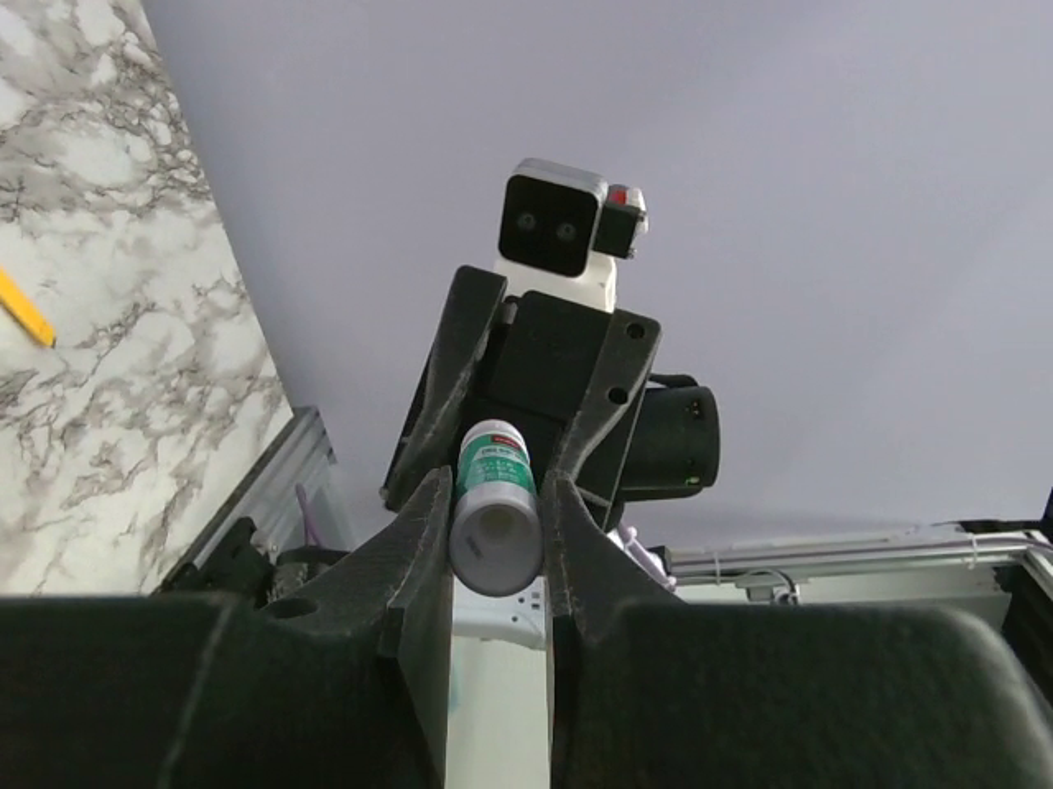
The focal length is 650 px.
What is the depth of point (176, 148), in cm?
63.7
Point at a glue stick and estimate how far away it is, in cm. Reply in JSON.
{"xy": [496, 533], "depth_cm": 12.4}
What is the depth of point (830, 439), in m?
0.821
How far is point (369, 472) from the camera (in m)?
0.901
